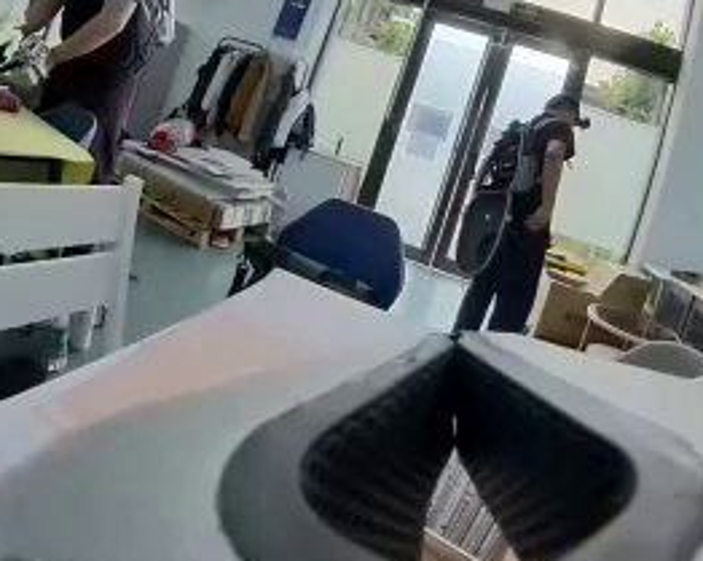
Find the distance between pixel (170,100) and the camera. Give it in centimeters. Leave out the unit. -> 414.8
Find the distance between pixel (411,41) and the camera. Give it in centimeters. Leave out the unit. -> 341.4
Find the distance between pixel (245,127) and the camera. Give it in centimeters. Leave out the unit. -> 340.5
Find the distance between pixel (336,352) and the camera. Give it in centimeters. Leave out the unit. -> 66.9
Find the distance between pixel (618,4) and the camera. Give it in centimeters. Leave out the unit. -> 262.2
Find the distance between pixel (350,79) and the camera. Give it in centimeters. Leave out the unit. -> 375.8
